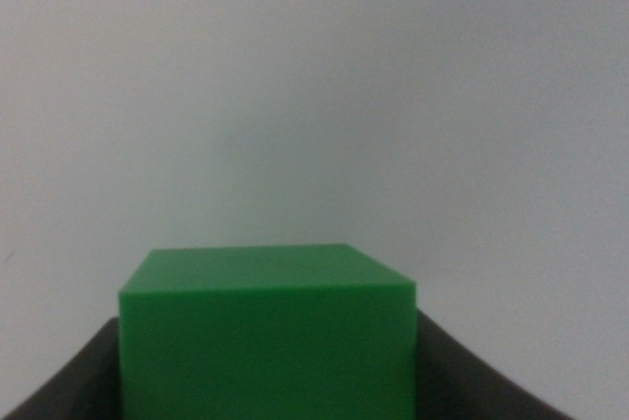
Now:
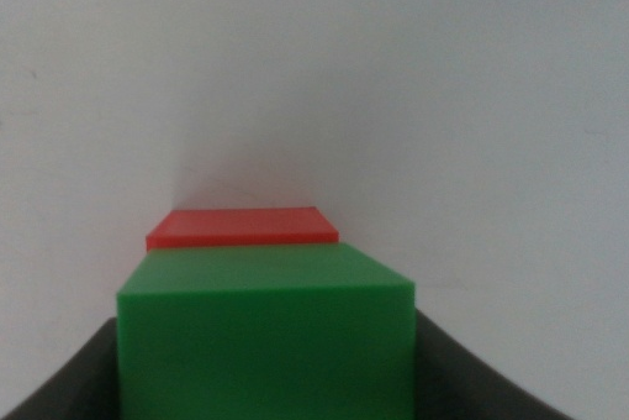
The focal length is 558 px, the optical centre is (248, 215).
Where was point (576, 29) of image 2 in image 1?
out of view
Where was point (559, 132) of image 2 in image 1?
out of view
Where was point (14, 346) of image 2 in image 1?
out of view
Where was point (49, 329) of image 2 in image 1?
out of view
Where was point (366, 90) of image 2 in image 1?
out of view
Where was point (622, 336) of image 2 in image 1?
out of view
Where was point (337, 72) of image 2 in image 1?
out of view
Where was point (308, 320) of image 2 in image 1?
moved
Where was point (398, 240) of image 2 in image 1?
out of view
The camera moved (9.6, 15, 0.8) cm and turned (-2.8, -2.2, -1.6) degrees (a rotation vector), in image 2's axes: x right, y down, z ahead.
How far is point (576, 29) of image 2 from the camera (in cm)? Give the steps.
Match in image 1: out of view, so can't triangulate
Estimated depth ~ 18.7 cm
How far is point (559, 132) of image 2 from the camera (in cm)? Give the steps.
Match in image 1: out of view, so can't triangulate
Estimated depth ~ 19.0 cm
